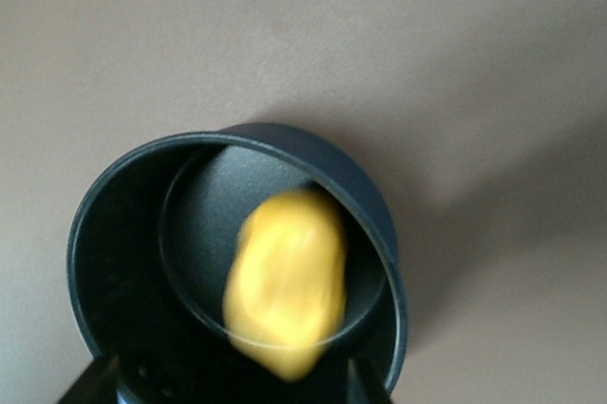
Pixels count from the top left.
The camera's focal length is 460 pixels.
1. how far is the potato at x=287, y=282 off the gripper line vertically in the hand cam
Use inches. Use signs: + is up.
+0.5
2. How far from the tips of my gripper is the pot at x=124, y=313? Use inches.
4.8
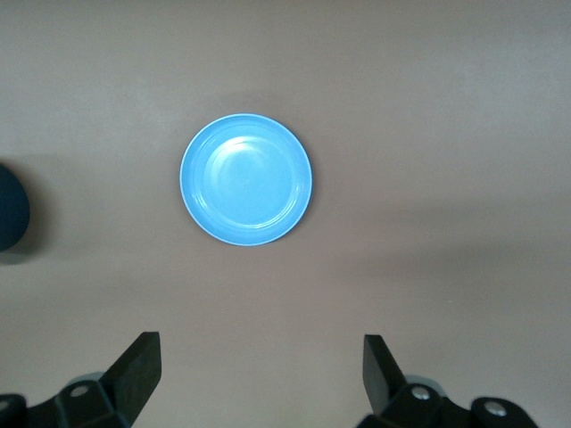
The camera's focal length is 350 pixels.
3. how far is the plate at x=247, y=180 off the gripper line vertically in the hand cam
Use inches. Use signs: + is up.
+2.8
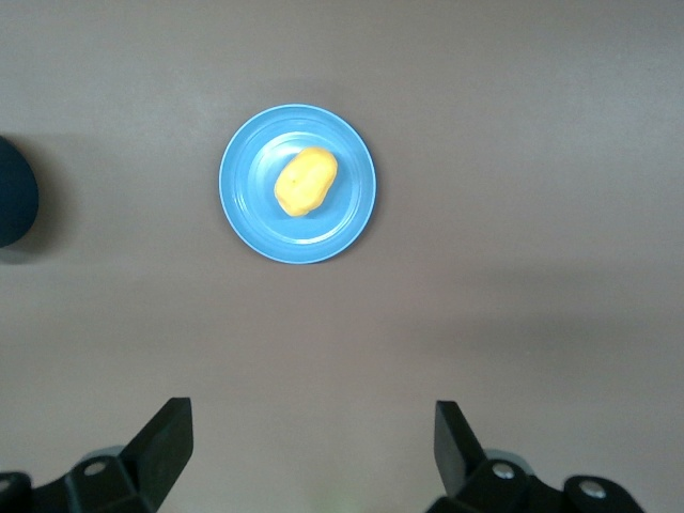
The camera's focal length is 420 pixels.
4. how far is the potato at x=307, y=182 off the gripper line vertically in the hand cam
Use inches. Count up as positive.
+4.4
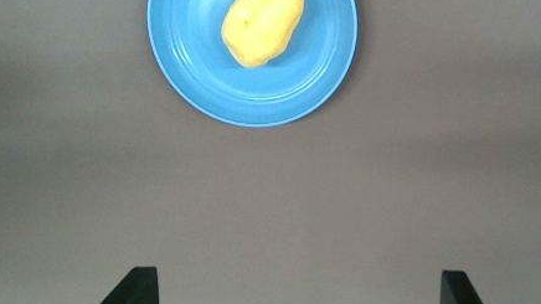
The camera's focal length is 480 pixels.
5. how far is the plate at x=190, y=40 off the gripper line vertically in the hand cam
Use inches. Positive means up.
+3.4
